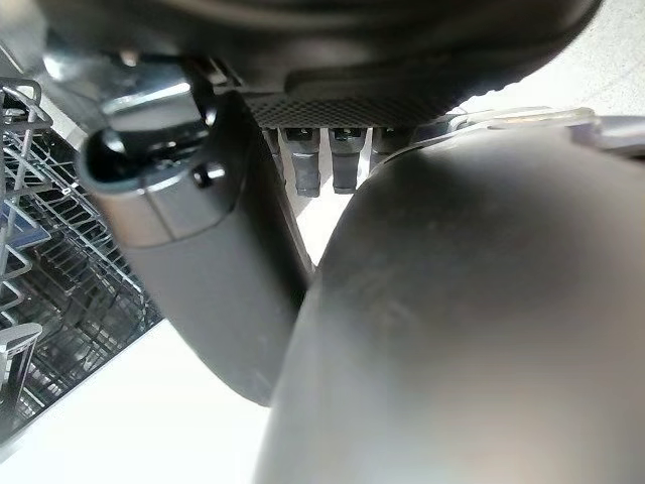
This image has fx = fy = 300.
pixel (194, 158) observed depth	4 cm.
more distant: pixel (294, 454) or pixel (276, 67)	Pixel (294, 454).
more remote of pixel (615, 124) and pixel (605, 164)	Pixel (615, 124).
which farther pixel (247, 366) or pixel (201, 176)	Pixel (247, 366).
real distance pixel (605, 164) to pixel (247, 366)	9 cm.
